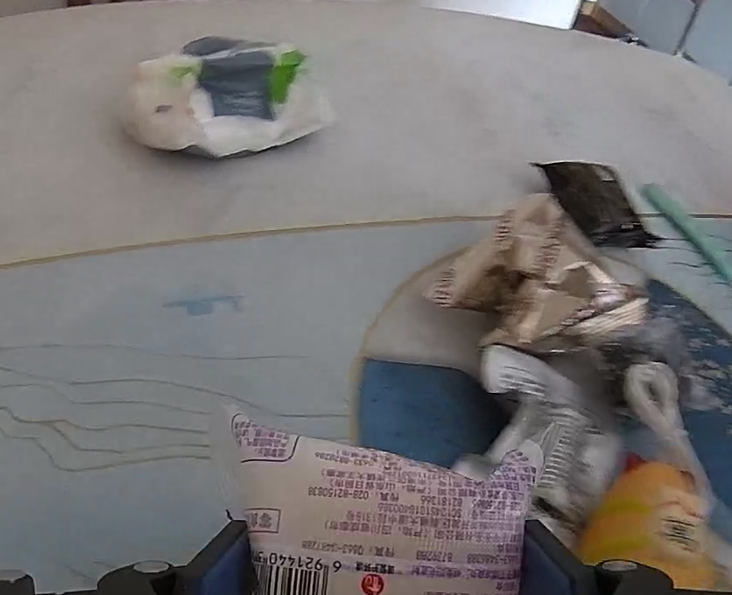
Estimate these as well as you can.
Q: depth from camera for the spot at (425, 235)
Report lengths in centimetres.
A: Around 33.3 cm
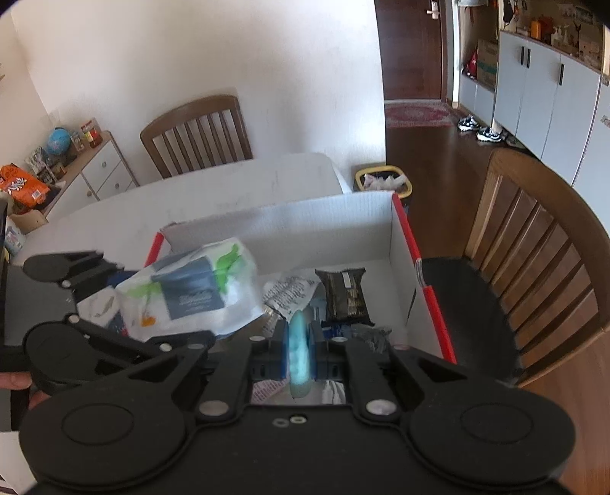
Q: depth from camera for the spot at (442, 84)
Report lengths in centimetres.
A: Around 269.1 cm
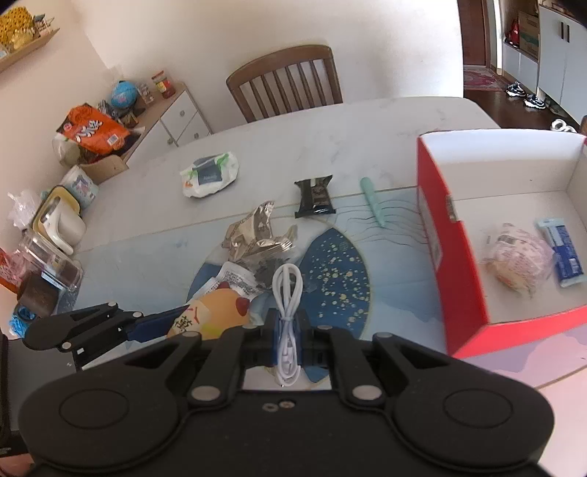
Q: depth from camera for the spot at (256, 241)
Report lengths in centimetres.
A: Around 30.7 cm
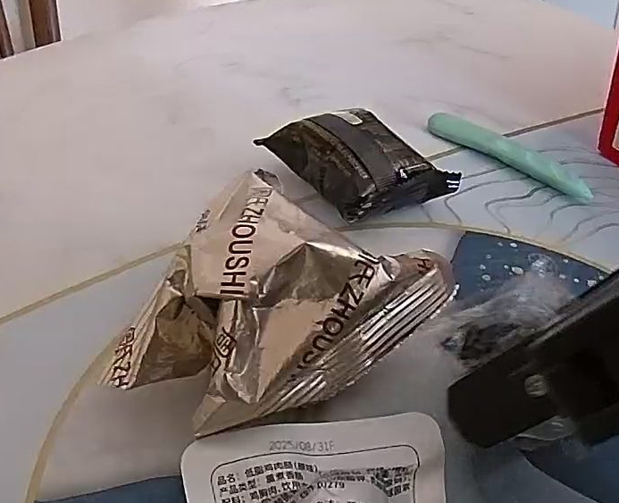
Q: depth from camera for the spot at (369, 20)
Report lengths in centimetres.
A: Around 48.5 cm
